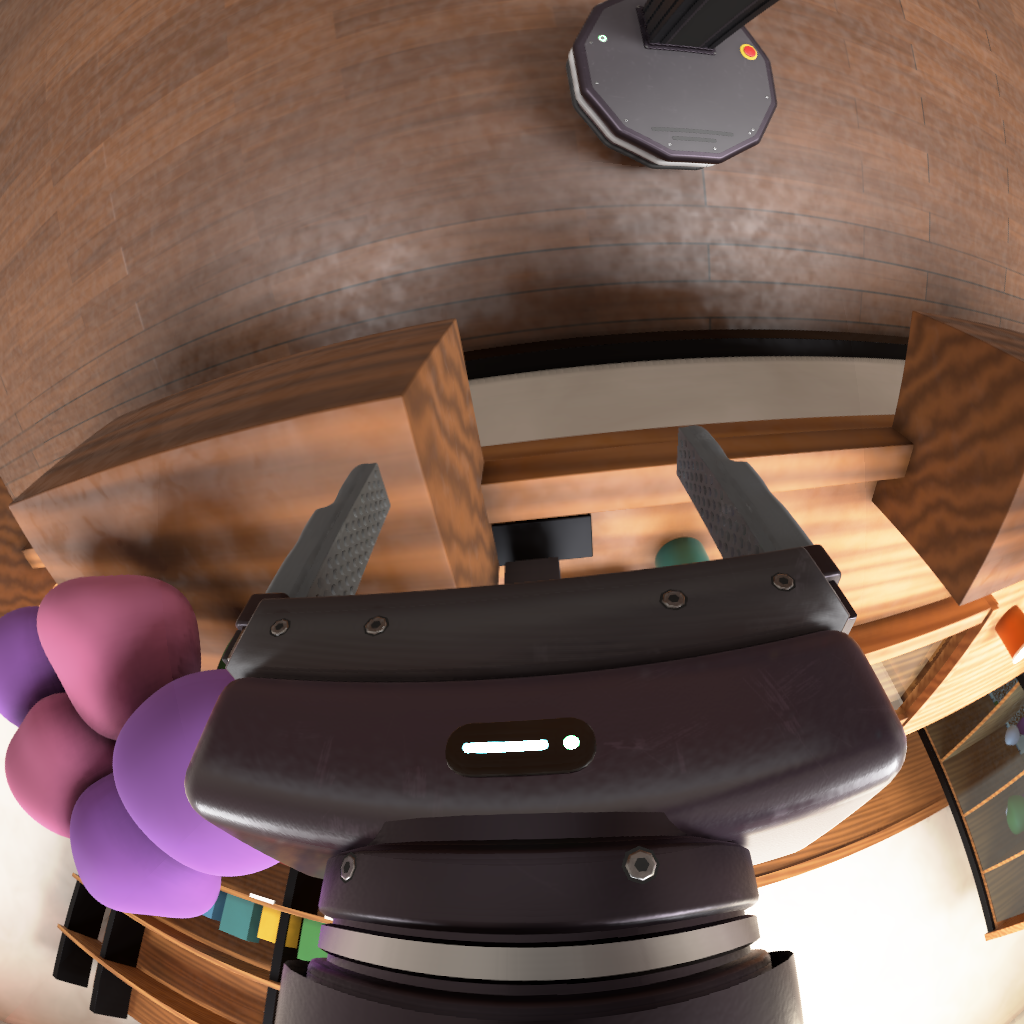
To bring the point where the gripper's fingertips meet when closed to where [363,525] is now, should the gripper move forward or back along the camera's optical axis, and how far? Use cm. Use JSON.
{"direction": "back", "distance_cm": 1.9}

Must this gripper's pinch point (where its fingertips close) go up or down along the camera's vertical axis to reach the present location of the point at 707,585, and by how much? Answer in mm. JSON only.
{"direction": "down", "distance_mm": 29}

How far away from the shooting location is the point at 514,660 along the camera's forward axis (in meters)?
0.065

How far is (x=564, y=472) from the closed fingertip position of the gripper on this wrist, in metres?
0.289

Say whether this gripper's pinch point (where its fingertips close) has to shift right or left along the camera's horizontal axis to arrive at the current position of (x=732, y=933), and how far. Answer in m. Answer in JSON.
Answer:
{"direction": "right", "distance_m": 0.017}

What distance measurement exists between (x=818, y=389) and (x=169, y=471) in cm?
127.2

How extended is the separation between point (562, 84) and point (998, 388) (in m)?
1.269

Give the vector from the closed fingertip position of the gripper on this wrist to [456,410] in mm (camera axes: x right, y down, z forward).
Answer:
(-52, -67, 199)

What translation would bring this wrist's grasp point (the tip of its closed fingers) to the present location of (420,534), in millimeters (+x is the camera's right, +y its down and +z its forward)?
(-62, 30, 109)

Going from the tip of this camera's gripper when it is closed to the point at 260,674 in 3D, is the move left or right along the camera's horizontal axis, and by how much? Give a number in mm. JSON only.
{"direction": "left", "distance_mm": 51}

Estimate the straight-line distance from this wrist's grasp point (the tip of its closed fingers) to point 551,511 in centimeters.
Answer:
30.7

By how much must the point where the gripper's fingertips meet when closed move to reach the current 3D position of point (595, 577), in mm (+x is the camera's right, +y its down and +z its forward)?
(8, 28, -86)

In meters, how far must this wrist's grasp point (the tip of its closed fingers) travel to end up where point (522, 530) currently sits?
0.334

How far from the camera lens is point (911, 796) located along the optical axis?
2225mm

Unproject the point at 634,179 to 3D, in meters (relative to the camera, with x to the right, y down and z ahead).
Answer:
(0.349, -0.948, 1.008)

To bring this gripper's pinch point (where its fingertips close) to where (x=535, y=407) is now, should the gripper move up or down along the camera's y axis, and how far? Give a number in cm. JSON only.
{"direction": "up", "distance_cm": 22.4}

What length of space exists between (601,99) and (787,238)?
0.760 meters

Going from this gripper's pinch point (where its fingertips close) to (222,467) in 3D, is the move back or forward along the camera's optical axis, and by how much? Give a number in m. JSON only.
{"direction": "forward", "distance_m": 0.082}

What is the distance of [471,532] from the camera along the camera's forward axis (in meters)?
0.374

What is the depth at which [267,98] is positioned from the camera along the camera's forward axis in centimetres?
80.9
